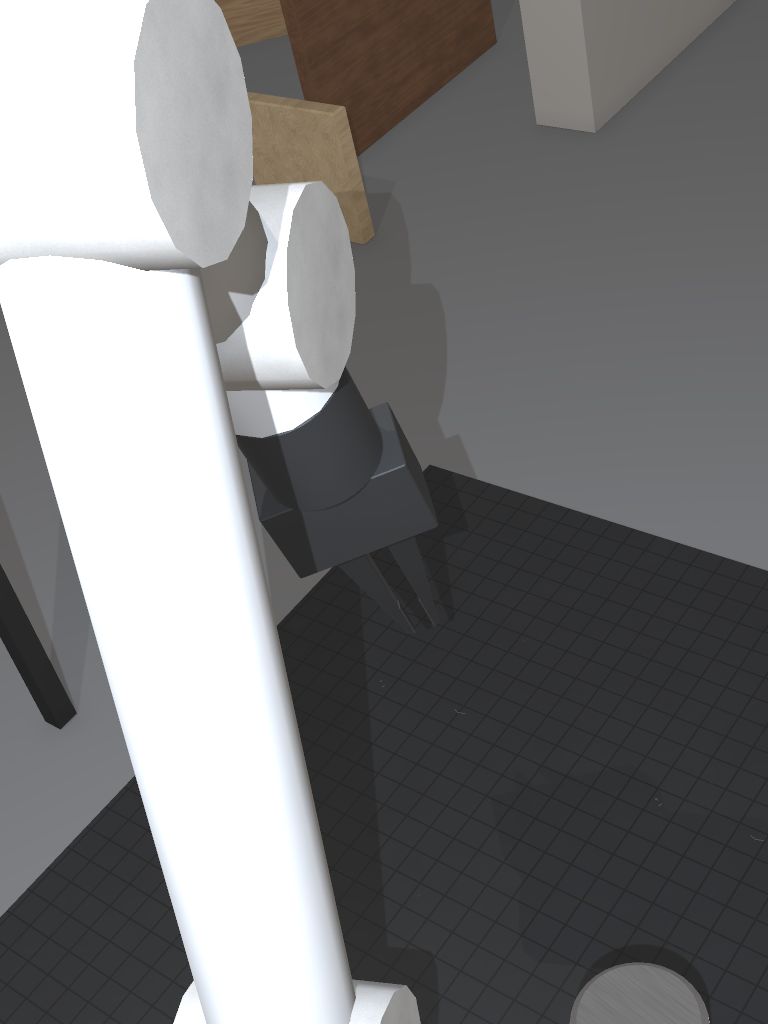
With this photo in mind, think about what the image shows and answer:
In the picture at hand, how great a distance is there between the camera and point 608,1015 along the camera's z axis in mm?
780

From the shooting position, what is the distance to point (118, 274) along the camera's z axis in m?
0.499

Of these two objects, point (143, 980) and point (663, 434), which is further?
point (663, 434)

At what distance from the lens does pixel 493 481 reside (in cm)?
234.5

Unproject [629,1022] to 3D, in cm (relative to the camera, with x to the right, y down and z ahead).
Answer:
(13.1, 27.2, 77.5)

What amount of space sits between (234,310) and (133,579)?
0.141 metres

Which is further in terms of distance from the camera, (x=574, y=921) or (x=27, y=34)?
(x=574, y=921)

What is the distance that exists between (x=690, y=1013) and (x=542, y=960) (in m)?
0.176

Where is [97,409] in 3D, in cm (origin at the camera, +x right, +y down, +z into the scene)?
(-10.2, -3.7, 51.9)

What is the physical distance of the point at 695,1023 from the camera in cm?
76.7

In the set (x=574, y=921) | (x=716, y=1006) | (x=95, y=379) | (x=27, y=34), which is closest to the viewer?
(x=27, y=34)

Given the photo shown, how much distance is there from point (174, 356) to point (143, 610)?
10.3cm

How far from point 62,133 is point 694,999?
56.4 centimetres

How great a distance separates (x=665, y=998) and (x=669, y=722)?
11.95 inches

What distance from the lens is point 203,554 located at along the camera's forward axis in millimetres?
556

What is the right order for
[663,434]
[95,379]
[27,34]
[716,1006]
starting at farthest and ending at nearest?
1. [663,434]
2. [716,1006]
3. [95,379]
4. [27,34]

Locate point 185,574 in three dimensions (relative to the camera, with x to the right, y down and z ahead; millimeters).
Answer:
(-76, 24, 555)

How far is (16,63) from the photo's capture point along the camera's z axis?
46.1 centimetres

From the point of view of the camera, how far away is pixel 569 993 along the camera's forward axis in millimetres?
914

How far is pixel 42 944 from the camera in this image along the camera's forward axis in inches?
40.25

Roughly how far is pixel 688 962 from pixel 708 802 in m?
0.124

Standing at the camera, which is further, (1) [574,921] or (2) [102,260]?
(1) [574,921]

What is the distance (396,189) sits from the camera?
3134 millimetres
